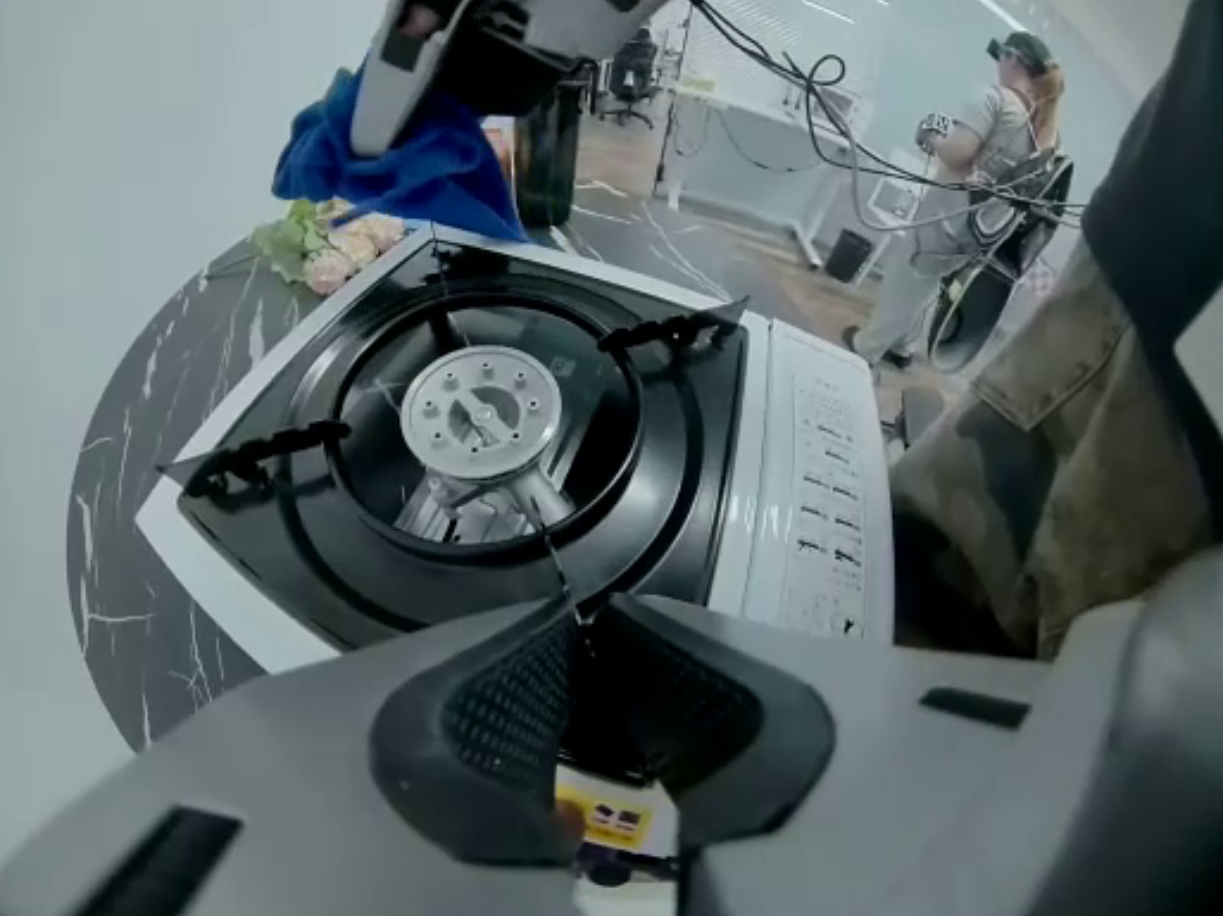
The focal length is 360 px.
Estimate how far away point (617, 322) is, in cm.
18.0
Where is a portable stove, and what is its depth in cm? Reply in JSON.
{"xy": [805, 453], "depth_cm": 14.6}
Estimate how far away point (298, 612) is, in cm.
9.2
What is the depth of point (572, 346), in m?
0.171
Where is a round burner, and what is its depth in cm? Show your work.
Pixel: (481, 422)
Endpoints: (408, 444), (557, 386)
Apparent size = √((557 − 408)² + (444 − 386)²) = 160 px
Actual size ≈ 6.6 cm
Depth = focal length × actual size / apparent size = 360 × 6.6 / 160 = 14.8 cm
